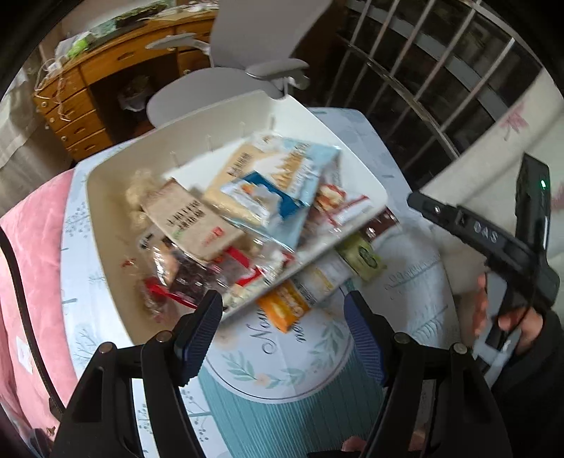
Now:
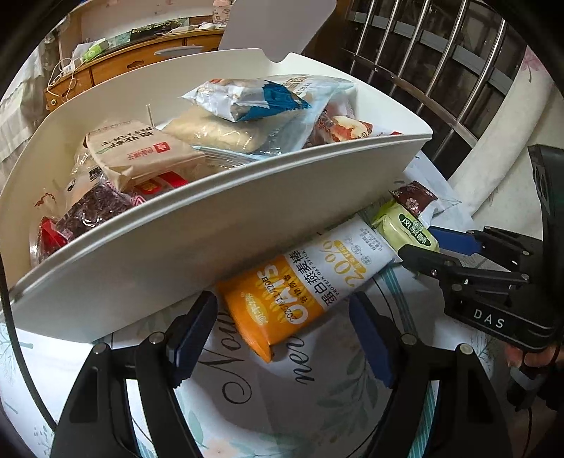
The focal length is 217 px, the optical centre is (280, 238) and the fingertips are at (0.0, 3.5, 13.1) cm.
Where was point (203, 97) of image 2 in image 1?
[237, 196]
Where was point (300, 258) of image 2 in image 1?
[297, 281]
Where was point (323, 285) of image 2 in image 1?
[309, 296]
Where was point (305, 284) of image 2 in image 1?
[300, 295]
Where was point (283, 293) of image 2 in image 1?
[290, 301]
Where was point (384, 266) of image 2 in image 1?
[345, 280]
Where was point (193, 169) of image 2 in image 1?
[239, 242]
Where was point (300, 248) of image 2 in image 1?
[298, 275]
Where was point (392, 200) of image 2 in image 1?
[356, 233]
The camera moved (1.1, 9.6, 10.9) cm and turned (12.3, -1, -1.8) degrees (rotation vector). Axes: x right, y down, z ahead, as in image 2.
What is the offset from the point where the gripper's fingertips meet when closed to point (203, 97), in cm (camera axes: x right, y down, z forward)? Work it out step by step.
In image 1: (237, 196)
Lens distortion: too large to triangulate
Depth ~ 11.1 cm
Right of the camera ~ -4.9 cm
Down from the camera ~ -9.0 cm
From the fingertips = (right, down, depth) - fingertips = (-4.9, -9.0, 11.1) - (0.0, 3.5, 13.1) = (-4.9, -12.5, -2.0) cm
Between the fingers? no
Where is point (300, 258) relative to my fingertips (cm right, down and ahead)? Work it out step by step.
In image 1: (297, 281)
Lens distortion: small
Without the rotation = (297, 281) rotated by (-12.3, 1, 1.8) degrees = (300, 333)
Parallax in y = 333 - 258 = 75 px
Pixels from centre = 333 - 238 = 95 px
Depth = (focal length * move down - pixels from centre * move ahead) / parallax = (217 * 9.6 - 95 * 10.9) / 75 = (2083.2 - 1035.5) / 75 = 1047.7 / 75 = 14.0 cm
Right of the camera = (x - centre x) * depth / focal length = (300 - 280) * 14.0 / 217 = 1.3 cm
Down from the camera = (y - centre y) * depth / focal length = (258 - 238) * 14.0 / 217 = 1.3 cm
From the fingertips = (right, down, depth) - fingertips = (1.3, 1.3, 14.0) - (0.0, 3.5, 13.1) = (1.3, -2.2, 0.9) cm
Between the fingers? no
